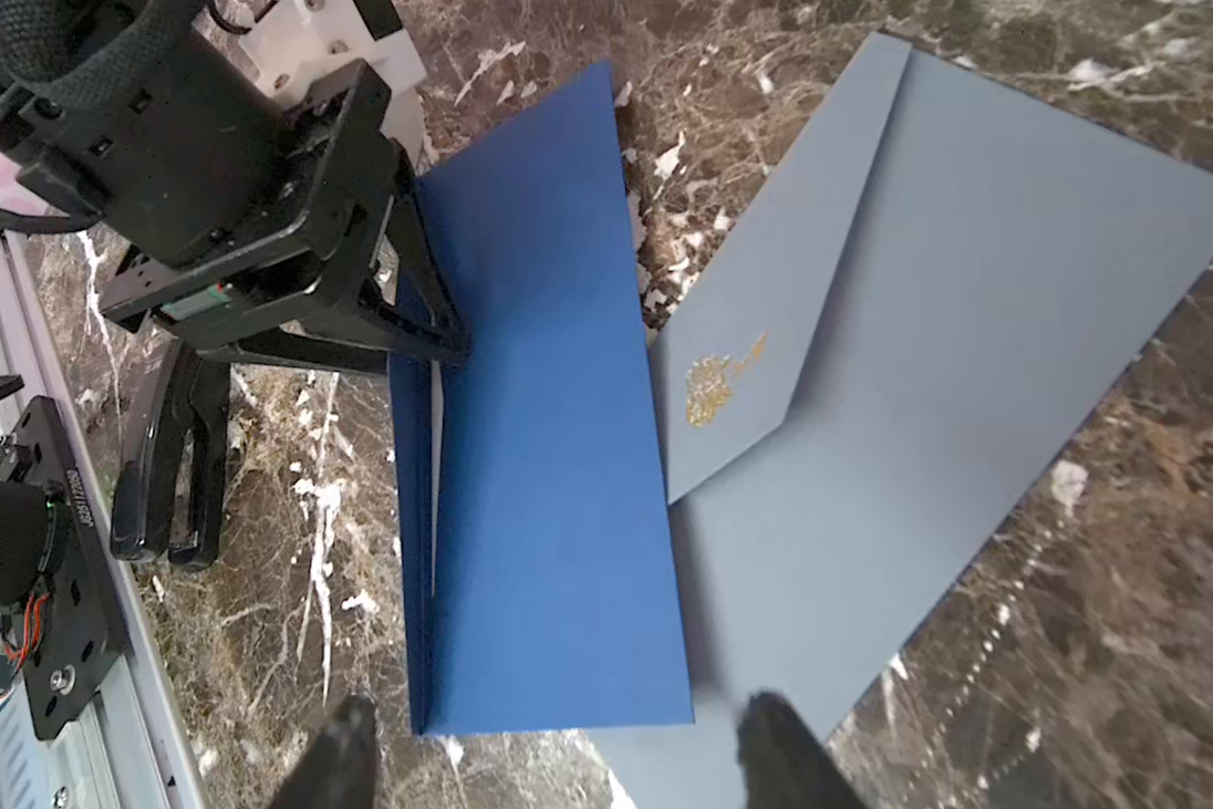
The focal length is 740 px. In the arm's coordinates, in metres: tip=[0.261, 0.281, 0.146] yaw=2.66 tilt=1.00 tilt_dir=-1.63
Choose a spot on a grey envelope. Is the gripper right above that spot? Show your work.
Grey envelope: pixel (964, 249)
Where the gripper would land: (821, 703)
Gap right in the image ≈ 0.055 m
Gap up in the image ≈ 0.110 m
Image right, in the arm's axes = (cos(yaw), sin(yaw)) = (cos(2.66), sin(2.66)) = (-0.886, 0.463)
Image up, in the arm's axes = (-sin(yaw), cos(yaw)) = (-0.463, -0.886)
Move = gap right × image right + gap up × image up = 0.055 × (-0.886, 0.463) + 0.110 × (-0.463, -0.886) = (-0.100, -0.072) m
Target = tip + move = (0.261, 0.281) + (-0.100, -0.072) = (0.161, 0.209) m
Length of the move = √((-0.100)² + (-0.072)²) = 0.123 m
Lined up (within 0.02 m)? 0.123 ≥ 0.02, so no
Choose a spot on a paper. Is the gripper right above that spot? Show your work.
Paper: pixel (543, 600)
Where the gripper would land: (821, 703)
Gap right in the image ≈ -0.086 m
Gap up in the image ≈ 0.026 m
Image right, in the arm's axes = (cos(yaw), sin(yaw)) = (cos(2.66), sin(2.66)) = (-0.886, 0.463)
Image up, in the arm's axes = (-sin(yaw), cos(yaw)) = (-0.463, -0.886)
Move = gap right × image right + gap up × image up = -0.086 × (-0.886, 0.463) + 0.026 × (-0.463, -0.886) = (0.064, -0.063) m
Target = tip + move = (0.261, 0.281) + (0.064, -0.063) = (0.325, 0.218) m
Length of the move = √(0.064² + (-0.063)²) = 0.090 m
Lined up (within 0.02 m)? 0.090 ≥ 0.02, so no
